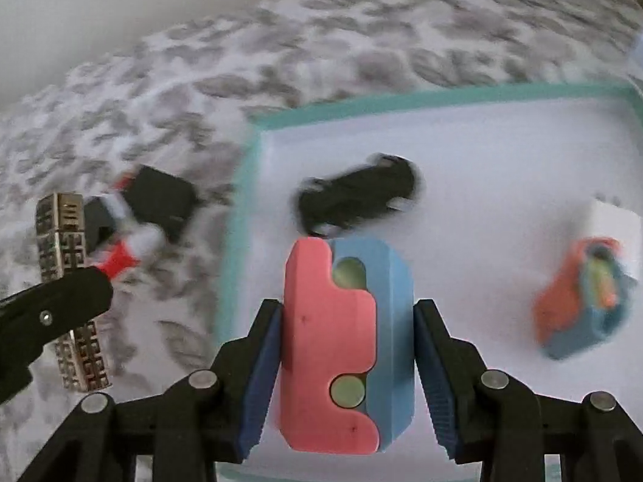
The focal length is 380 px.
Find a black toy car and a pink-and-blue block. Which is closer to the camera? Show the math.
Black toy car: pixel (359, 193), depth ~ 21.1 cm
Pink-and-blue block: pixel (347, 345), depth ~ 10.3 cm
Comparison: 10.3 < 21.1
Closer to the camera: pink-and-blue block
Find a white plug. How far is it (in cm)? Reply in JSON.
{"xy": [614, 227], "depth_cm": 16.4}
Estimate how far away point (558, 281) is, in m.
0.146
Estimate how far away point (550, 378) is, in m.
0.159
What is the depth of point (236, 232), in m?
0.216
